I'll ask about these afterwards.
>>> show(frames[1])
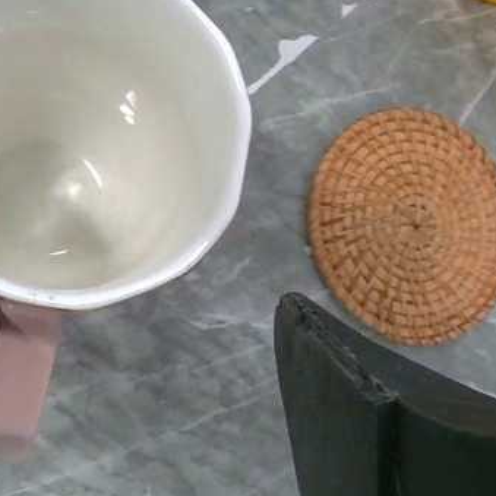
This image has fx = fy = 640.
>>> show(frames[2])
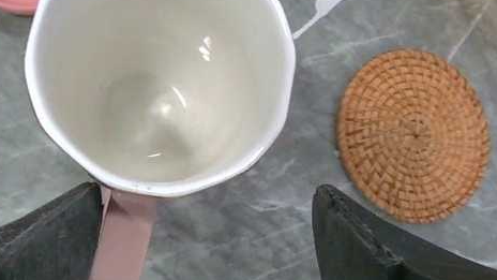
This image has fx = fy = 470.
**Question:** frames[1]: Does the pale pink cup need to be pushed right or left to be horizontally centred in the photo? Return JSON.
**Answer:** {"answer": "right"}

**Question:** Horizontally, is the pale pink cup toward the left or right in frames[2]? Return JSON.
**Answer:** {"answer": "left"}

